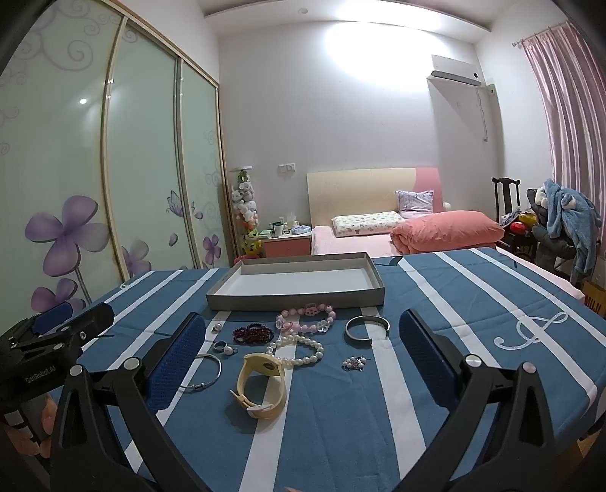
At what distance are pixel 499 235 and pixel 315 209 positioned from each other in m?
1.758

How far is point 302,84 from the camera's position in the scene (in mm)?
2139

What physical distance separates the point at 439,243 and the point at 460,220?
0.813ft

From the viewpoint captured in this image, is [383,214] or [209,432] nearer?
[209,432]

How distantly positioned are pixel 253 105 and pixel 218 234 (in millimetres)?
1476

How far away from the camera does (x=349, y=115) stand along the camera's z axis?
220.6 centimetres

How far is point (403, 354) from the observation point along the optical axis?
258 mm

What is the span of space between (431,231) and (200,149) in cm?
197.6

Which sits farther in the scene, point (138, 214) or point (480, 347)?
point (138, 214)

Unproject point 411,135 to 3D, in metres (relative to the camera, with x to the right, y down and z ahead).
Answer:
(1.222, -1.236, 2.205)

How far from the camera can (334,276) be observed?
530 millimetres

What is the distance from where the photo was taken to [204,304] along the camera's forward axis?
1.483 feet

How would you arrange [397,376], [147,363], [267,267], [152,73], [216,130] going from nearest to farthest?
[147,363] → [397,376] → [267,267] → [152,73] → [216,130]

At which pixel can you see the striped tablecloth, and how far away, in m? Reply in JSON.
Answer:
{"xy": [447, 303], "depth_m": 0.347}

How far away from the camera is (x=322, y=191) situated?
237.3 centimetres

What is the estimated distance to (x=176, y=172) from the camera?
1.528m

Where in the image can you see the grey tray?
[295,293]

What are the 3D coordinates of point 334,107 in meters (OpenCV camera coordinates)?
(0.344, -1.493, 2.194)

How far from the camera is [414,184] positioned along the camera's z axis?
89.05 inches
